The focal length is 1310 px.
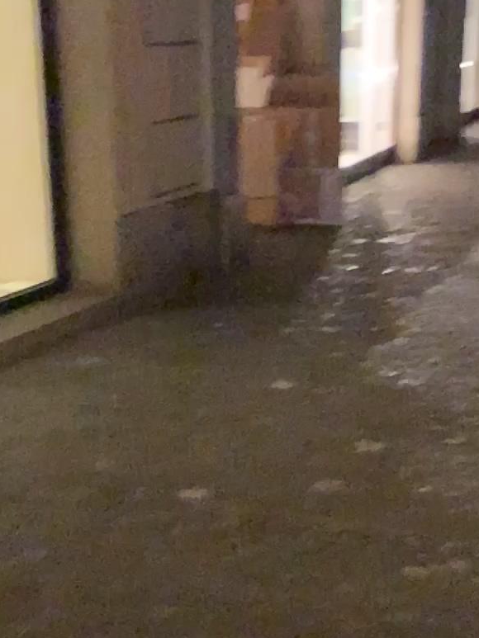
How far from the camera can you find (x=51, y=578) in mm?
3343

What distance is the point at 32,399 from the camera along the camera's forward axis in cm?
484

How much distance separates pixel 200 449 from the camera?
14.2ft

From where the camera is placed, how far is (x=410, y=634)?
306cm
